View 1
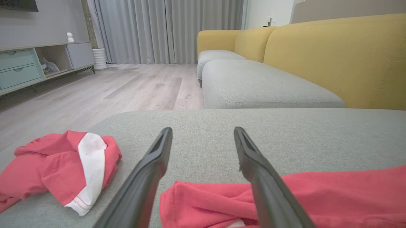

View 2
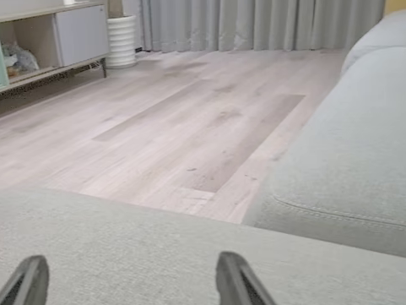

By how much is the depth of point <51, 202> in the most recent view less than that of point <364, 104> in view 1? 4.0 inches
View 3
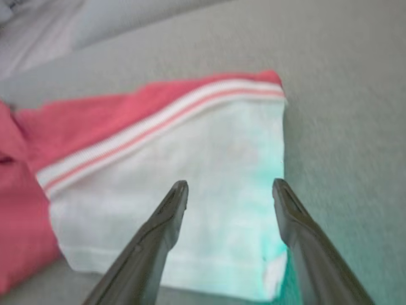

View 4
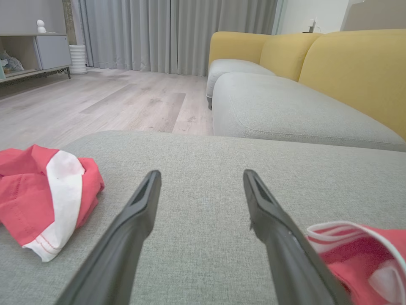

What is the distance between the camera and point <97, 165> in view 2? 64.0 inches
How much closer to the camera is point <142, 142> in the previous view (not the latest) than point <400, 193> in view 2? 16.5 inches
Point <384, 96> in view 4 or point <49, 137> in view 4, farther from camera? point <49, 137> in view 4
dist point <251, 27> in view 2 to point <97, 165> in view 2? 103.1 inches
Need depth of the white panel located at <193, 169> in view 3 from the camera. 5.2 inches
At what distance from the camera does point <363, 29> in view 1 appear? 24.2 inches
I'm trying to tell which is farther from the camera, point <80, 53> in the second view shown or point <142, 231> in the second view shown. point <80, 53> in the second view shown
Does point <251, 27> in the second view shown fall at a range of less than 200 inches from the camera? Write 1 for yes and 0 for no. 1
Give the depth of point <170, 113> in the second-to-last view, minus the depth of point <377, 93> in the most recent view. -27.0 inches
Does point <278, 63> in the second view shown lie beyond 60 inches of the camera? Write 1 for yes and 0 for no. 1
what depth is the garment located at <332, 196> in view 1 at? 6.3 inches
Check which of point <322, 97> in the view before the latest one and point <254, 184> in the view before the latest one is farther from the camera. point <322, 97> in the view before the latest one
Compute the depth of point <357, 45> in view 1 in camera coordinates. 25.0 inches
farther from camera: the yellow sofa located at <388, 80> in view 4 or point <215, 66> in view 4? point <215, 66> in view 4
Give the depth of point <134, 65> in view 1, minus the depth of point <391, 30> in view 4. 100.3 inches
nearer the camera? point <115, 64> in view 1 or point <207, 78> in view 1 point <207, 78> in view 1
